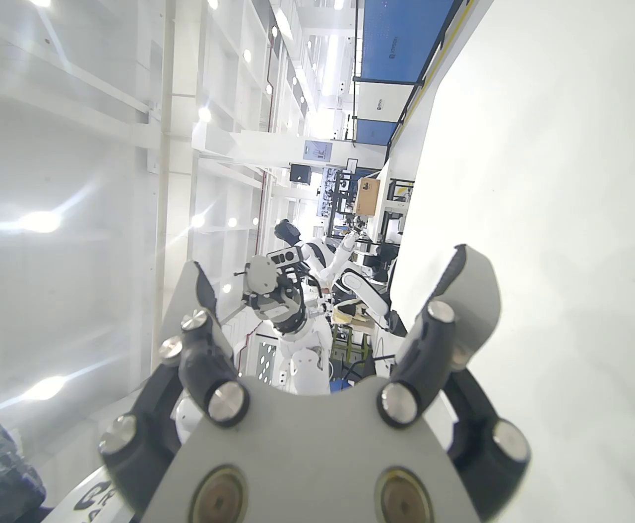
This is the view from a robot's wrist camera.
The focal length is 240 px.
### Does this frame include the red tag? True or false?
false

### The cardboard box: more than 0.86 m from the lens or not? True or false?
true

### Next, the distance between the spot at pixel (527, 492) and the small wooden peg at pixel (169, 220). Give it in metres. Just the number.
no small wooden peg in view

